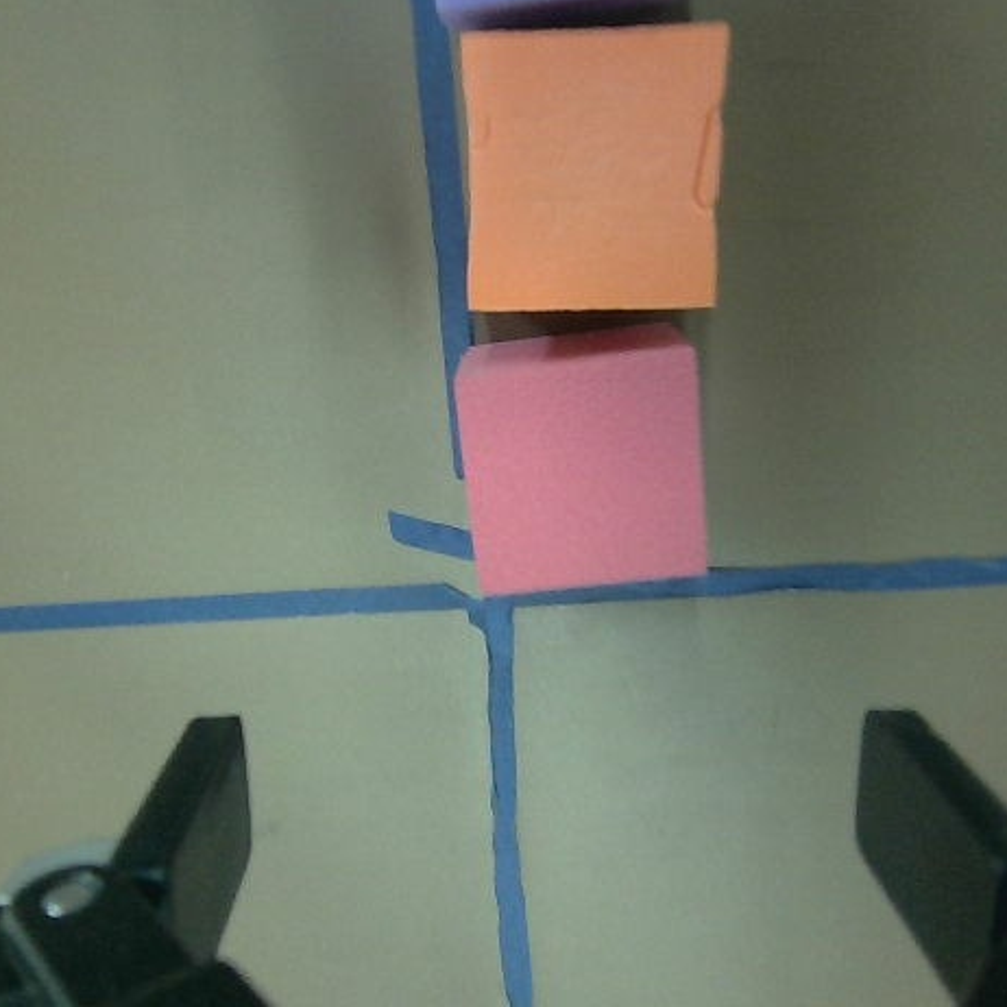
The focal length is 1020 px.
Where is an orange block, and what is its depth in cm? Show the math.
Position in the image: (596, 129)
Edges: (594, 30), (598, 309)
Size in the image = √((598 − 594)² + (309 − 30)²) = 279 px
Actual size ≈ 6.2 cm
Depth = focal length × actual size ÷ size in the image = 1020 × 6.2 ÷ 279 = 22.7 cm
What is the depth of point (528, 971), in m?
0.384
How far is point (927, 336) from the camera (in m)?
0.298
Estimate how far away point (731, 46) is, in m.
0.278
